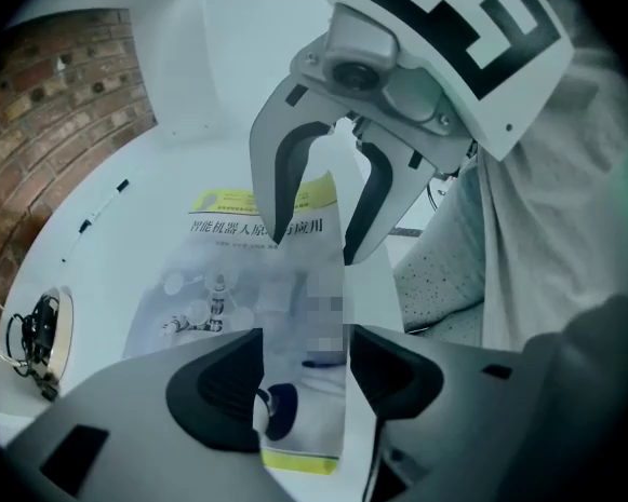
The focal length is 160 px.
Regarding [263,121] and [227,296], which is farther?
[227,296]

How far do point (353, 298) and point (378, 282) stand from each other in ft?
0.11

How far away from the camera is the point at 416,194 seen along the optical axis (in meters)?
0.11

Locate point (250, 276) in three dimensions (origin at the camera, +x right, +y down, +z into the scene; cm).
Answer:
(-5.4, 2.2, 13.2)

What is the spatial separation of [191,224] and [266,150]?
12.8 cm

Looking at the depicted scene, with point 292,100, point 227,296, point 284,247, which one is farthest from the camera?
point 284,247

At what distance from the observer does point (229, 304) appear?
116 mm

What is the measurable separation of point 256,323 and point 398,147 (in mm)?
161

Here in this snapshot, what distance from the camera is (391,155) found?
9.7 cm

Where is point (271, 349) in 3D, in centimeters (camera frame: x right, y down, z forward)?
(-2.9, 7.0, 10.3)

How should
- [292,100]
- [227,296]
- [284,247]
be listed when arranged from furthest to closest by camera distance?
[284,247]
[227,296]
[292,100]

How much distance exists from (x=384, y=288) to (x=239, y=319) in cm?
13.4

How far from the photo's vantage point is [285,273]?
13.8 centimetres

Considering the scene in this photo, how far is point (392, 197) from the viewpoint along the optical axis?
0.11 meters

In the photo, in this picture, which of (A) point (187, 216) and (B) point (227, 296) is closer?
(B) point (227, 296)

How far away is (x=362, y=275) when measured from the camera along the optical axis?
0.16 metres

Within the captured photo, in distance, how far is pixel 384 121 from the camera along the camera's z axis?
0.278 ft

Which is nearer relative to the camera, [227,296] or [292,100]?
[292,100]

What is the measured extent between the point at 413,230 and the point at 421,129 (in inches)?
46.50

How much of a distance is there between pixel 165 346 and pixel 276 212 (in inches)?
5.52

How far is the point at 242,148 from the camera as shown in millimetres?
308

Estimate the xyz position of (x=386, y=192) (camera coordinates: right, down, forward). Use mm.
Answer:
(53, -42, 109)

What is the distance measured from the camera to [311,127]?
94 mm
